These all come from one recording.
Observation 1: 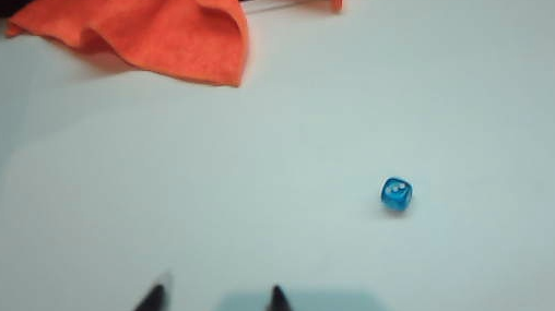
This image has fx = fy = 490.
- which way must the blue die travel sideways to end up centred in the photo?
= left
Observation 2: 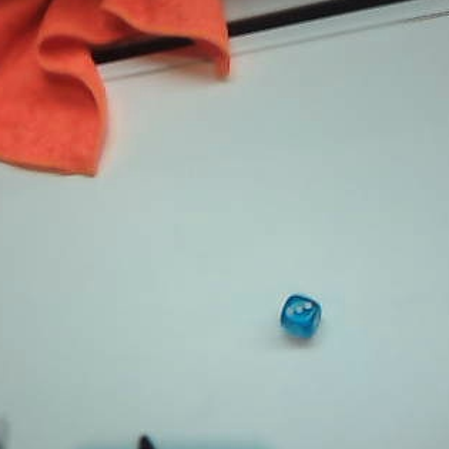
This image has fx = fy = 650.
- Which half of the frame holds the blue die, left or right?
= right
